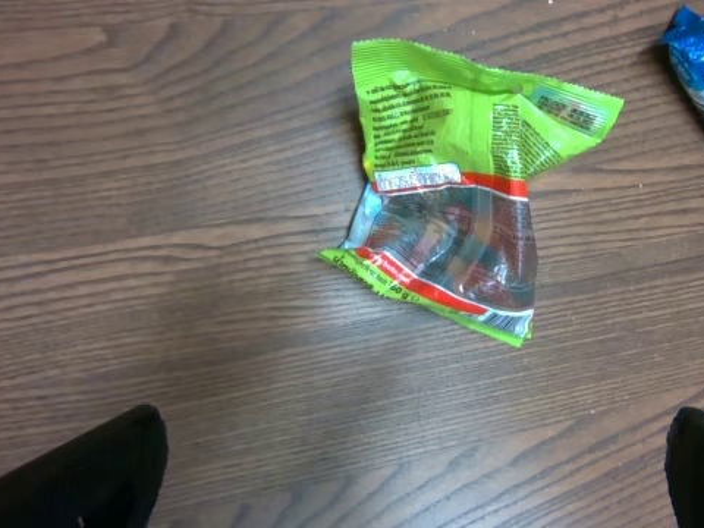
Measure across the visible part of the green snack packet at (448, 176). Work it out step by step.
Physical span ≈ 12.9 cm
Edges: (402, 299), (490, 67)
Span in pixels = √((490 - 402)² + (299 - 67)²) = 248 px
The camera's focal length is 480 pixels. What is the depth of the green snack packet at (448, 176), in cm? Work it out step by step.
Depth = focal length × physical span / span in pixels = 480 × 12.9 / 248 = 25.0 cm
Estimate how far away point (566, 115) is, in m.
0.24
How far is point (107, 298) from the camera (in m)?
0.27
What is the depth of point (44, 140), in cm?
26.2
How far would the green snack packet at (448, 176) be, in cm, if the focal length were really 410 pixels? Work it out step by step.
Depth = focal length × physical span / span in pixels = 410 × 12.9 / 248 = 21.3 cm
